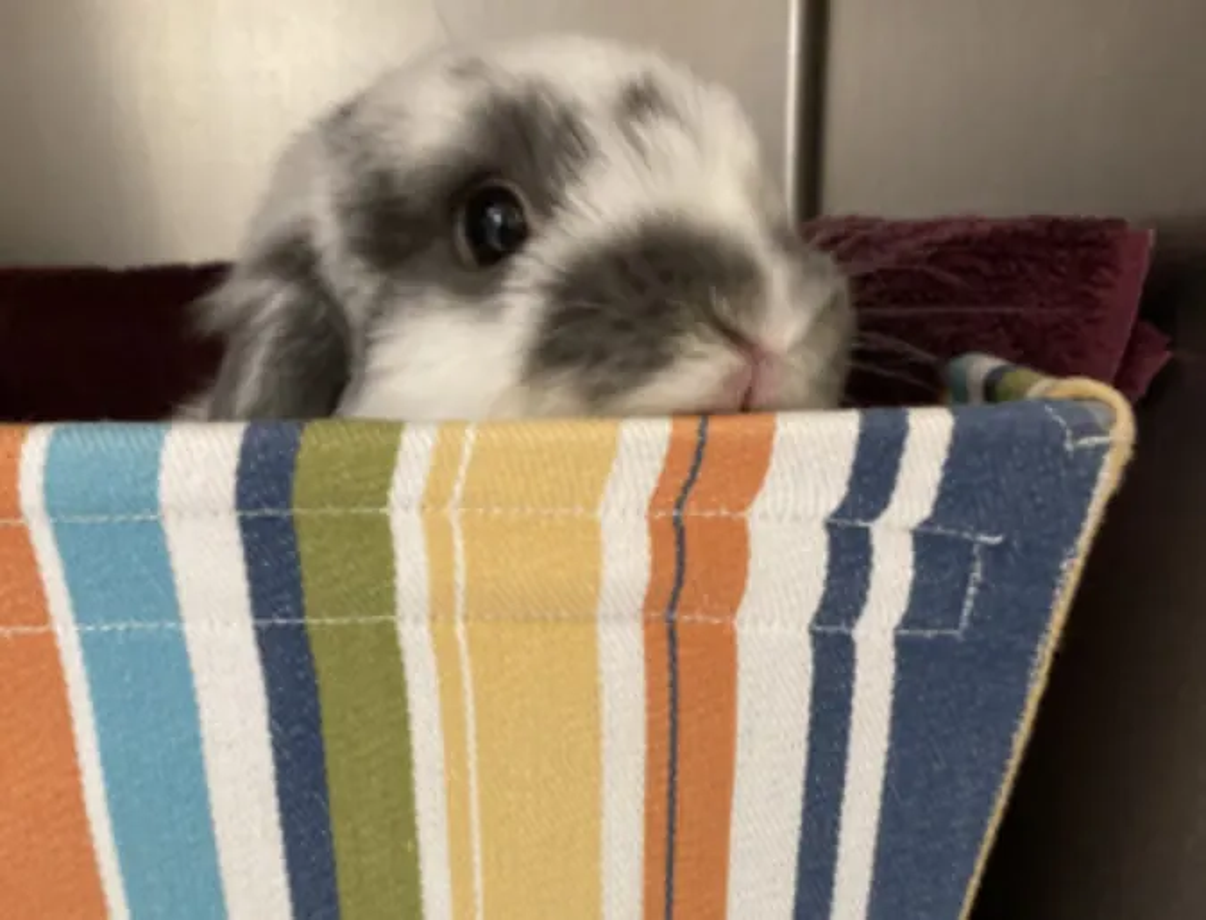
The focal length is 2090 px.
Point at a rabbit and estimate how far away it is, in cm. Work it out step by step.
Location: (526, 251)
Edge pixels: (199, 305), (827, 256)
Size in pixels = √((827 − 199)² + (305 − 256)²) = 630 px
Real size ≈ 11.9 cm
Depth = focal length × real size / size in pixels = 2090 × 11.9 / 630 = 39.5 cm
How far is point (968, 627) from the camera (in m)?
0.32
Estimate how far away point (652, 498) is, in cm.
30.0
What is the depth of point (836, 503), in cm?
30.3
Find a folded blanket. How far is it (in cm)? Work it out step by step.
Location: (993, 299)
Edge pixels: (807, 235), (1165, 339)
Size in pixels = √((1165 − 807)² + (339 − 235)²) = 373 px
Real size ≈ 7.5 cm
Depth = focal length × real size / size in pixels = 2090 × 7.5 / 373 = 42.0 cm
